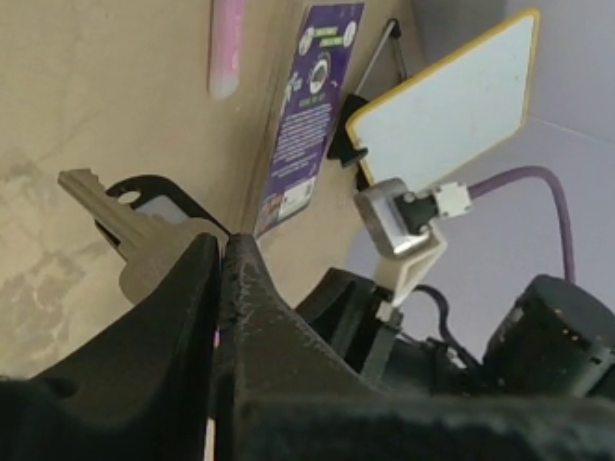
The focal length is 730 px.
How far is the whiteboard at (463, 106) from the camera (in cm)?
78.2
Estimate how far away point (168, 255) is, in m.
0.15
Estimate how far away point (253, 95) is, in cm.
54.6
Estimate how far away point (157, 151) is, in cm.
45.7
